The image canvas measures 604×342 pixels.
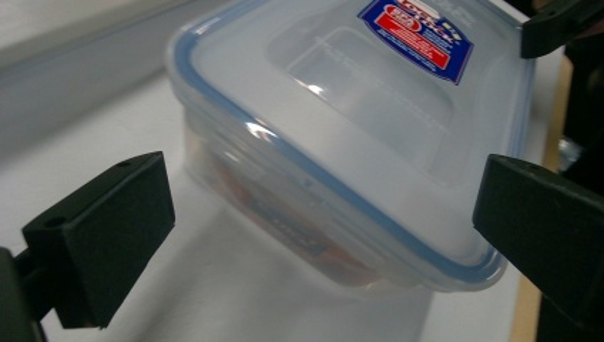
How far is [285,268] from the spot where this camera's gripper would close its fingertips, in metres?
0.05

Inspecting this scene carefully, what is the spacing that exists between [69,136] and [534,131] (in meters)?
0.34

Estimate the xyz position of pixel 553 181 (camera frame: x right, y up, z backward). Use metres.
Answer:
(0.058, -0.002, -0.071)

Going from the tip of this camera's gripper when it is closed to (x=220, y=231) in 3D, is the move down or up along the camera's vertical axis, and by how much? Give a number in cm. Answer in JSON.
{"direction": "down", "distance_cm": 2.5}

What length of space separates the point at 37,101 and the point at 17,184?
0.04 m

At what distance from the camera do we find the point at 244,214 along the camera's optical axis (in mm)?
145

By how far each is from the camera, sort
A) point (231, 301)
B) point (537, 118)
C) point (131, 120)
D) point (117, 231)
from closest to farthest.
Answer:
point (117, 231) → point (231, 301) → point (131, 120) → point (537, 118)

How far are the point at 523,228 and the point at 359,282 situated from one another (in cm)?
8.5

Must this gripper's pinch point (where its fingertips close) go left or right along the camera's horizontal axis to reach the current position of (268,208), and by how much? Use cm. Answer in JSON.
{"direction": "left", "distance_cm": 2.6}

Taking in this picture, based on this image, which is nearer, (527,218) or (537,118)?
(527,218)

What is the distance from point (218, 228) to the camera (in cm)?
13.8

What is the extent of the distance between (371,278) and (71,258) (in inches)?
4.96

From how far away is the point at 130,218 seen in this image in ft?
0.23

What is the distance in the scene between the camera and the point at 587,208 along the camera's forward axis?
0.205ft

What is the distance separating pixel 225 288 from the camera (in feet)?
0.41

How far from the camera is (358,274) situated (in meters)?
0.15

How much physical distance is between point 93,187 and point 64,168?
8.3 cm

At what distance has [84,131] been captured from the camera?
5.52 inches

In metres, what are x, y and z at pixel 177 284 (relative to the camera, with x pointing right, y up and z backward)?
(-0.049, -0.045, -0.122)

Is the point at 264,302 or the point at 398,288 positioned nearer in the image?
the point at 264,302

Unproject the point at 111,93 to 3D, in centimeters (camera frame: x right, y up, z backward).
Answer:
(-9.6, 3.9, -15.5)

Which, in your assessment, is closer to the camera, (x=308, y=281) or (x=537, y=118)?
(x=308, y=281)

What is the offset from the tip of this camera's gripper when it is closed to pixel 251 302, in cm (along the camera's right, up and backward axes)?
(-3.1, -5.2, -1.5)

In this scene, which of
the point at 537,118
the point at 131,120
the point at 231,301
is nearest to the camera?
the point at 231,301

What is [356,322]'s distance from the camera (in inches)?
5.38

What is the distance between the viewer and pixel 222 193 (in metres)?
0.15

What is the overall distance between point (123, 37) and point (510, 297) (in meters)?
0.26
